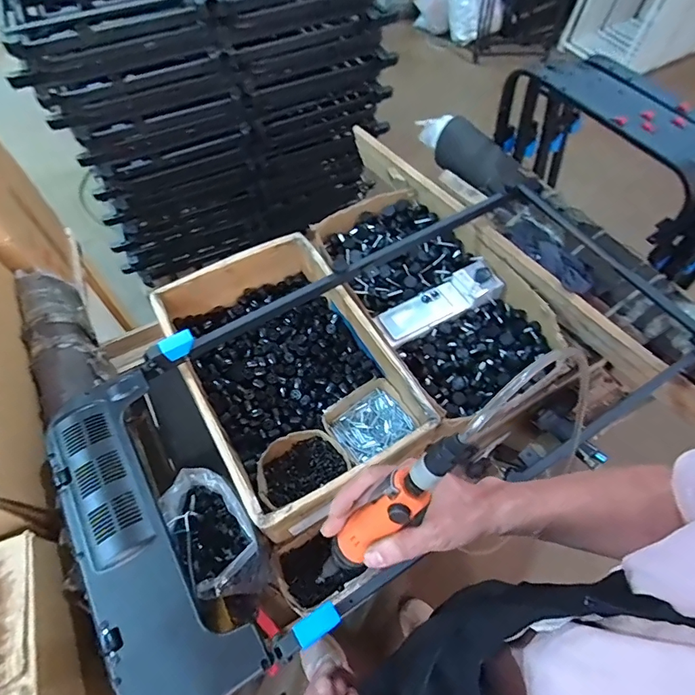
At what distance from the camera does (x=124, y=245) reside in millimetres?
1756

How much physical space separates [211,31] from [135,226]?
0.70 meters

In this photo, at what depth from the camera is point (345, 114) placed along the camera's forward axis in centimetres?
206.9

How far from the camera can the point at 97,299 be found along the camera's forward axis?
1.36m

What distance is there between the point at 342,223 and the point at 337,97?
1294mm

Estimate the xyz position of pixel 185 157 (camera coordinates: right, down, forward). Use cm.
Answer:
(-54.6, -64.2, 151.0)

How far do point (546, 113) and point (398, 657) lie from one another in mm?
1291

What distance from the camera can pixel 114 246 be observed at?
1752mm

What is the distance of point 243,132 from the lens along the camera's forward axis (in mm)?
1518

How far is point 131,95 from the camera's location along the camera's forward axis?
49.82 inches

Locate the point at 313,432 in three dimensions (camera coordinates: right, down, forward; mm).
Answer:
(-64, 161, 848)

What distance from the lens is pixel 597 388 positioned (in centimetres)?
101.4

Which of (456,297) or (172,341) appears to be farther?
(456,297)

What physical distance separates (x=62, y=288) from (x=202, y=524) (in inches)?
23.54

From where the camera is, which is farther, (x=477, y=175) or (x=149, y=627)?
(x=477, y=175)

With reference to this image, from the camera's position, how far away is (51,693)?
21.48 inches

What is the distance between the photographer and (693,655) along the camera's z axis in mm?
250

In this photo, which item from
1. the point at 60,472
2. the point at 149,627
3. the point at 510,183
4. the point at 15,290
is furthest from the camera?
the point at 510,183

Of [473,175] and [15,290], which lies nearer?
[15,290]

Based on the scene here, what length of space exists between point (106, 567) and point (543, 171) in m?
1.42

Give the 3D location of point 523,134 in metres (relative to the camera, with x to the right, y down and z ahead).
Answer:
(0.485, -0.586, 1.229)

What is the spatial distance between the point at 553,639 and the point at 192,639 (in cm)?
44.0

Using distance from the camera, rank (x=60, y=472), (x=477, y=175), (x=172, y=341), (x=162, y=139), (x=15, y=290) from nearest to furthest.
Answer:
(x=60, y=472) → (x=172, y=341) → (x=15, y=290) → (x=477, y=175) → (x=162, y=139)
